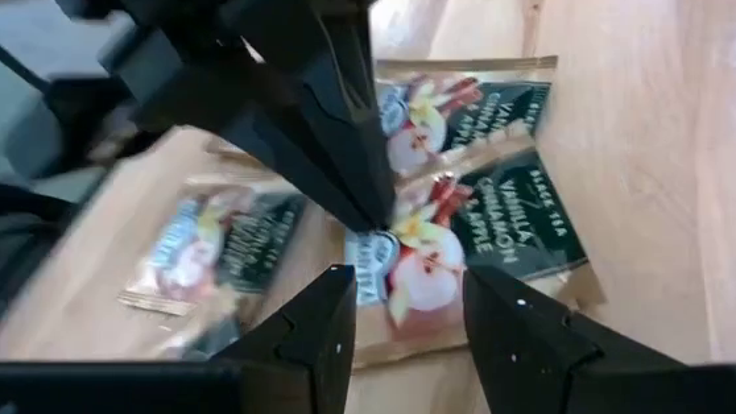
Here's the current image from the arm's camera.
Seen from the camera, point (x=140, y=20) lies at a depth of 4 inches.
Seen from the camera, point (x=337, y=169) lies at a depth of 5 inches.
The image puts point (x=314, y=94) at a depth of 5 inches.
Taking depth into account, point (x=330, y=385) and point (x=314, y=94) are 3 inches apart.
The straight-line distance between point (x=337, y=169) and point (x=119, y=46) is 3 inches.
